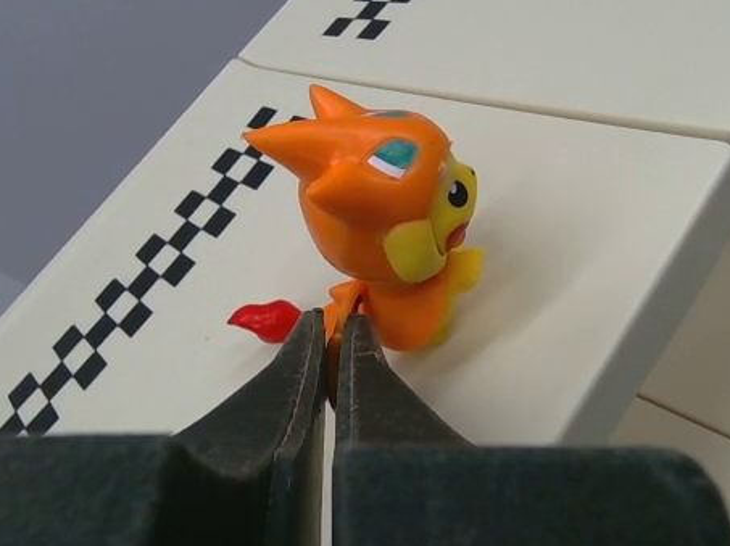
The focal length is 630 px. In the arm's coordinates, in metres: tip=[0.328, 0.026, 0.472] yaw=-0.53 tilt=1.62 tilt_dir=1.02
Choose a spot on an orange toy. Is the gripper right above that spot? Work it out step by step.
Orange toy: at (385, 234)
Spot straight below the gripper: (385, 375)
Gap right in the picture ≈ 0.022 m
Gap up in the picture ≈ 0.007 m
Picture right, in the arm's axes = (cos(yaw), sin(yaw)) = (cos(-0.53), sin(-0.53)) = (0.863, -0.506)
Picture up, in the arm's axes = (-sin(yaw), cos(yaw)) = (0.506, 0.863)
Move = gap right * picture right + gap up * picture up = 0.022 * (0.863, -0.506) + 0.007 * (0.506, 0.863) = (0.023, -0.005) m
New position = tip + move = (0.328, 0.026) + (0.023, -0.005) = (0.351, 0.021) m
Distance to move = sqrt(0.023^2 + (-0.005)^2) = 0.024 m
Lined up (within 0.02 m)? 0.024 >= 0.02, so no
